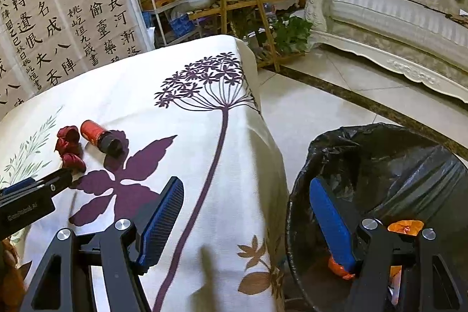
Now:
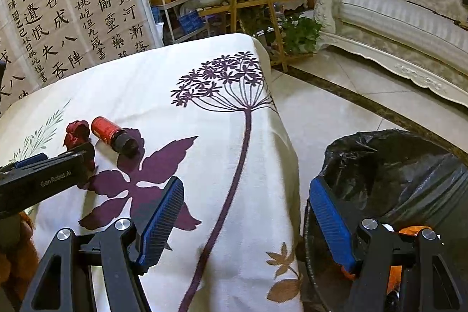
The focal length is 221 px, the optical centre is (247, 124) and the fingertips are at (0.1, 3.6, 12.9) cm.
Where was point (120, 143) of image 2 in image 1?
[105, 144]
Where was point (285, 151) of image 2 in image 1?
[264, 148]
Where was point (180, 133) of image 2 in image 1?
[161, 133]
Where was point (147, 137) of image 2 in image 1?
[130, 138]
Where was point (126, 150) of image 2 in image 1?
[112, 151]
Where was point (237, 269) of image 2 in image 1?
[209, 261]
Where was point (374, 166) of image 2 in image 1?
[358, 160]
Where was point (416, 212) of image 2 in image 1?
[405, 206]
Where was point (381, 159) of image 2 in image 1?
[368, 153]
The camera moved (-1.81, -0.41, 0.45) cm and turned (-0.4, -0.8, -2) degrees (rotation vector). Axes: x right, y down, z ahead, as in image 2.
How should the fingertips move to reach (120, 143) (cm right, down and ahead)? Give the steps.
Same point in image 1: (105, 144)
Lens distortion: too large to triangulate
Depth ≈ 17.5 cm
Right of the camera ≈ -11.4 cm
Down from the camera ≈ 1.7 cm
Offset = (right, down, depth) − fingertips = (-11.4, 1.7, 17.5) − (0.1, 3.6, 12.9) = (-11.5, -1.9, 4.6) cm
If I closed now, would that point be between the fingertips? no
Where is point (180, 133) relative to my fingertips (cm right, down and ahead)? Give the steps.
Same point in image 1: (161, 133)
Lens distortion: too large to triangulate
Depth ≈ 19.7 cm
Right of the camera ≈ -6.2 cm
Down from the camera ≈ 0.8 cm
Offset = (right, down, depth) − fingertips = (-6.2, 0.8, 19.7) − (0.1, 3.6, 12.9) = (-6.3, -2.8, 6.8) cm
If I closed now, would that point be between the fingertips? no
